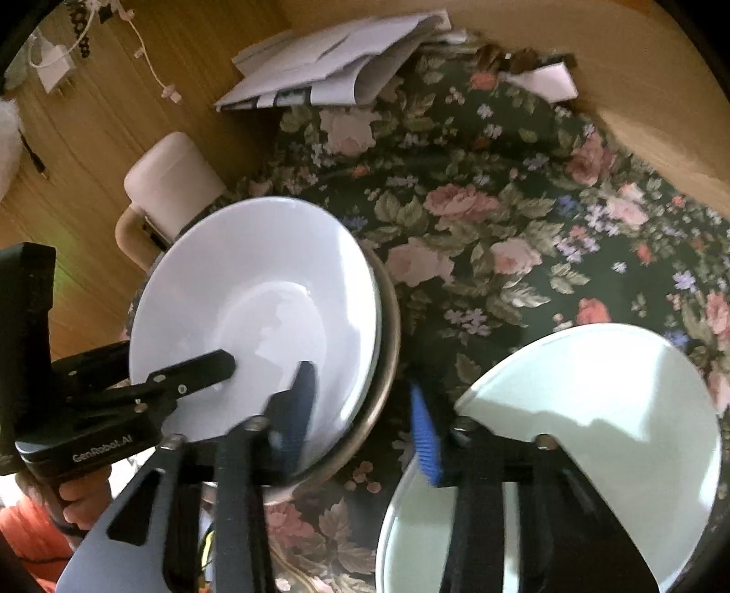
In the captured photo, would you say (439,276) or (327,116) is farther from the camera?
(327,116)

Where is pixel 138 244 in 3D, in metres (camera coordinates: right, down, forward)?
(-0.209, -0.055, 0.204)

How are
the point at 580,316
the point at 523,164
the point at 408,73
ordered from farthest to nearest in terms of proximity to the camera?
the point at 523,164, the point at 408,73, the point at 580,316

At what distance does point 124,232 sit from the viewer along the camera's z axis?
0.186 meters

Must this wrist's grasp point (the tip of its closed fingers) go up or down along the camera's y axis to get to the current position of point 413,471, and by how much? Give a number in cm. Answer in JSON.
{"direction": "down", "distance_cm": 3.0}

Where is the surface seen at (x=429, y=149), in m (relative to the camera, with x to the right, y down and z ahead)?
(0.066, -0.139, 0.224)

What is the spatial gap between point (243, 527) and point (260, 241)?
136 millimetres

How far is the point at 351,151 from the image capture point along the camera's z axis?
0.791 ft

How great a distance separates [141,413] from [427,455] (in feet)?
0.363

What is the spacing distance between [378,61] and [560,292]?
0.194 metres

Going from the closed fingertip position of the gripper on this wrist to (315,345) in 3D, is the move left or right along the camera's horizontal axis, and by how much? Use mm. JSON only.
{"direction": "left", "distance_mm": 22}

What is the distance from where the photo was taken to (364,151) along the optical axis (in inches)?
9.40

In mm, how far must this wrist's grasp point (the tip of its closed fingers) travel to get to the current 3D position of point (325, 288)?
47

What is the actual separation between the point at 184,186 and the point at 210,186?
2.9 cm

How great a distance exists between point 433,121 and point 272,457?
0.243 metres

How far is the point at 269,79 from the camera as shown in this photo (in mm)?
183

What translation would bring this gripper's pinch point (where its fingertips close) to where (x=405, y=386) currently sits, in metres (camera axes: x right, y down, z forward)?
(0.025, 0.009, 0.017)

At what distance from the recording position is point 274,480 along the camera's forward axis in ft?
0.199

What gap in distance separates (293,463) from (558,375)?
0.379 feet

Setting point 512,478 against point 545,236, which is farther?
point 545,236

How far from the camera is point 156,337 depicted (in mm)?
133

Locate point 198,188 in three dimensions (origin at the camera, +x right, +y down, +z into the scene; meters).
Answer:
(-0.144, -0.103, 0.210)

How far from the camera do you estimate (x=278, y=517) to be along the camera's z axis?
0.127 metres

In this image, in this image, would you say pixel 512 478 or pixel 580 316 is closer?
pixel 512 478

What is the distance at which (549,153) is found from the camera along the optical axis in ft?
0.587

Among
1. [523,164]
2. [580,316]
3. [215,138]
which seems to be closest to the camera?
[580,316]

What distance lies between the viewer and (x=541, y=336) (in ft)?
0.450
